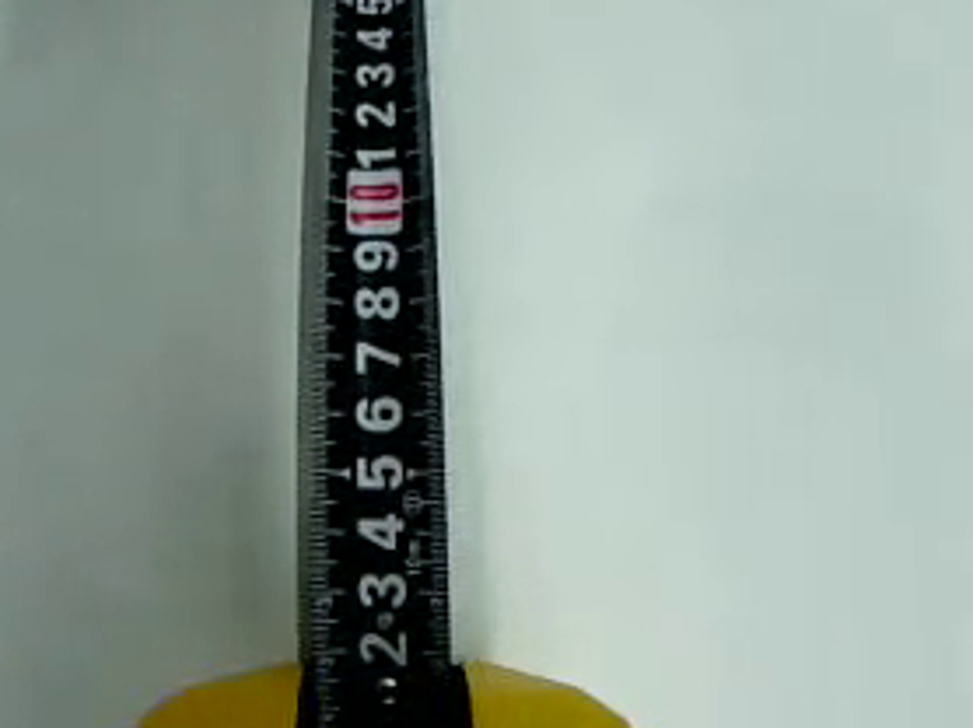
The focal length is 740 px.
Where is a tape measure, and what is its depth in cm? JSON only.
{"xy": [376, 533], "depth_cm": 11.7}
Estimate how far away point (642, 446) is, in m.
0.135
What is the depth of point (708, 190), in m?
0.149
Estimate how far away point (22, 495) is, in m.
0.135
